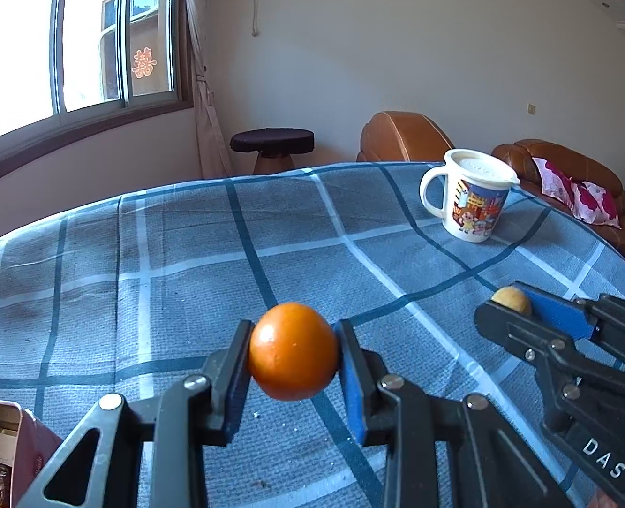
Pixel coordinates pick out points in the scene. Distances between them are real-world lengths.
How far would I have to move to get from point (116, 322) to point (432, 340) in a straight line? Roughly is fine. 25cm
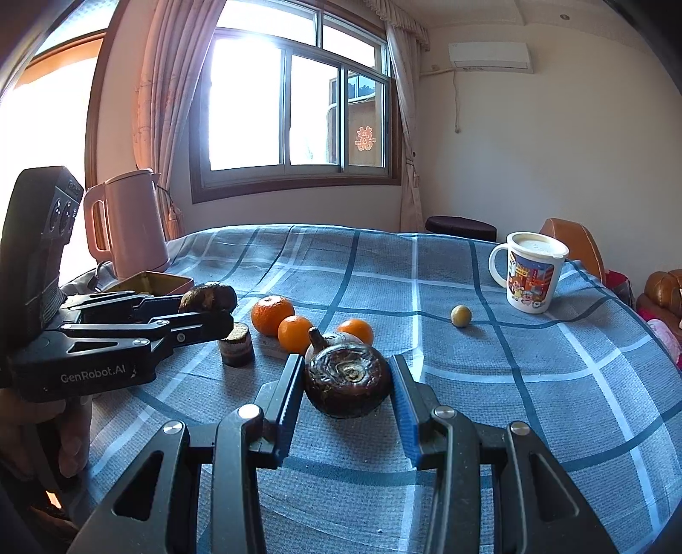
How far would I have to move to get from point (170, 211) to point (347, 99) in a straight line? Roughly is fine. 150cm
